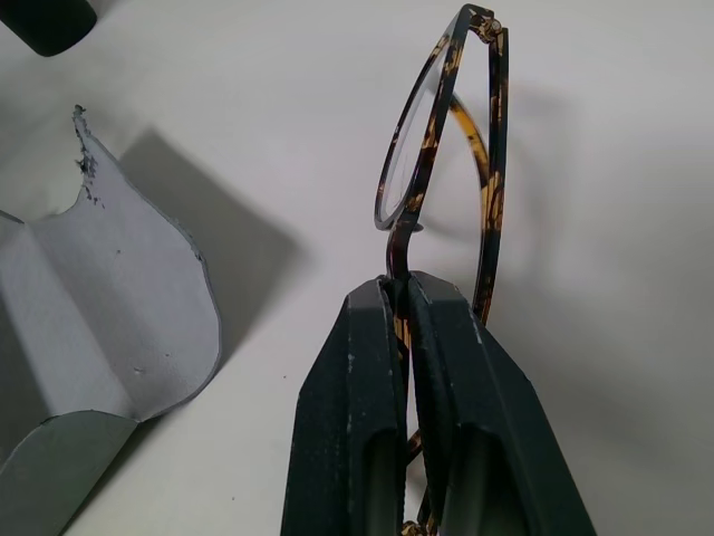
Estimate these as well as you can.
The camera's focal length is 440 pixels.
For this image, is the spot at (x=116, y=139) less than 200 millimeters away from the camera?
no
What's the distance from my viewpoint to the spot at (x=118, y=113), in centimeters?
27 centimeters or so.
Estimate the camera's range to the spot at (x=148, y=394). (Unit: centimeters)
Maybe 16 centimeters.
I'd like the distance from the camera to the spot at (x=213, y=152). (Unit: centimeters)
Around 22 centimeters.
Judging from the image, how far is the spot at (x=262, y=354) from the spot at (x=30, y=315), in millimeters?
Close to 130 millimeters.
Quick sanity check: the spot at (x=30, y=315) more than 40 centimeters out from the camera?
no
